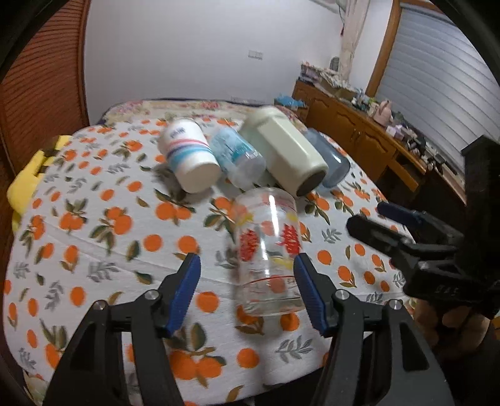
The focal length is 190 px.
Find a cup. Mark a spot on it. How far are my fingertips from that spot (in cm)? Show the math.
Where the fingertips would meet: pixel (248, 257), depth ≈ 13.1 cm
Cup: pixel (268, 239), depth ≈ 14.2 cm
Forward = object depth - fingertip depth = 14.2 - 13.1 = 1.1 cm
Right of the fingertips ≈ 1.5 cm
Down from the fingertips ≈ -1.1 cm
Total distance = √(forward² + right² + down²) = √(1.1² + 1.5² + (-1.1)²) = 2.2 cm
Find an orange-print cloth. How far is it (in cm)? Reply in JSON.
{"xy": [110, 223], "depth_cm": 17.6}
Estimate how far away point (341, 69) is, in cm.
158.0
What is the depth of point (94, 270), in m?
0.14
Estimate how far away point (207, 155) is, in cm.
21.2
